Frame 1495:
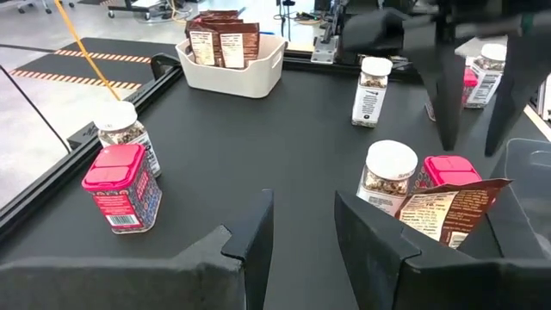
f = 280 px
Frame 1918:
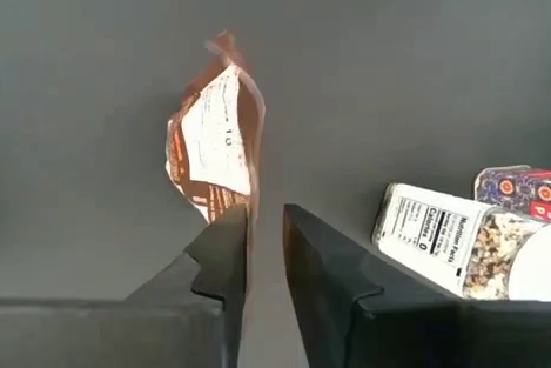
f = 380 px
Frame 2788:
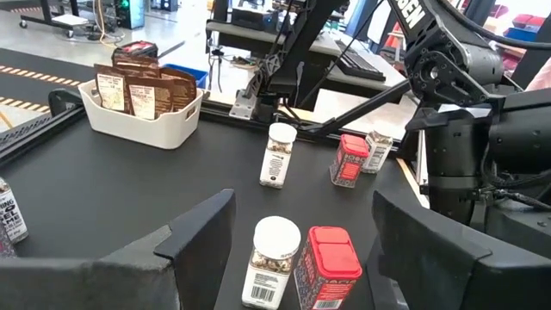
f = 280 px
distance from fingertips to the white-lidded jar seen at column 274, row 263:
175 mm
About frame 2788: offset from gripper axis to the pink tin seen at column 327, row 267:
right 39 mm, down 143 mm
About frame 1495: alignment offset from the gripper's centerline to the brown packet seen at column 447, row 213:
right 141 mm, down 75 mm
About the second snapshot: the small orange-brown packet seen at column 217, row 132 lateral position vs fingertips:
left 14 mm
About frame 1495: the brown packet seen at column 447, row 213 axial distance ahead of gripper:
118 mm
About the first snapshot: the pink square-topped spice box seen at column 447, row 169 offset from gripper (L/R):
right 163 mm
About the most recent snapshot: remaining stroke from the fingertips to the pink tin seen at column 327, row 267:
129 mm
